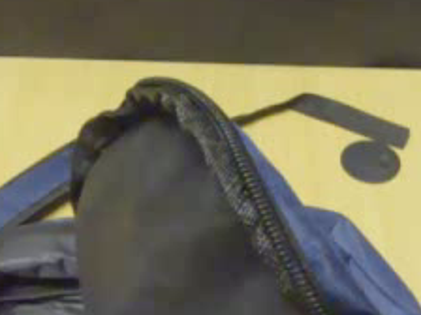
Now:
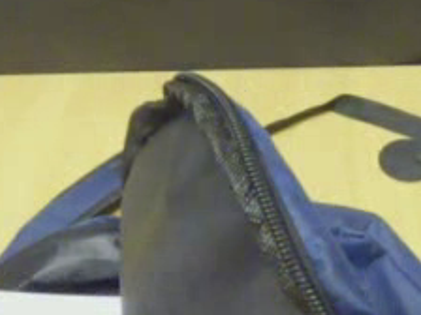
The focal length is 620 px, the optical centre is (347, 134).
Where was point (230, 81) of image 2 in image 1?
[197, 77]
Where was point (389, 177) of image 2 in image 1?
[352, 177]
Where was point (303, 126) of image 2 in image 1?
[264, 123]
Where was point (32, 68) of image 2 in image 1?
out of view
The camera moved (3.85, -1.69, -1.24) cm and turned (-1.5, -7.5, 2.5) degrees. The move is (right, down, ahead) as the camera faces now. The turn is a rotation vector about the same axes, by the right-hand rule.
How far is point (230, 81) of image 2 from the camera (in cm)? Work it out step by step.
Match in image 1: (197, 77)
Lens distortion: too large to triangulate
Depth by eye ≈ 66.7 cm
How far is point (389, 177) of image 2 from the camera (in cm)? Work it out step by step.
Match in image 1: (352, 177)
Lens distortion: too large to triangulate
Depth by eye ≈ 57.1 cm
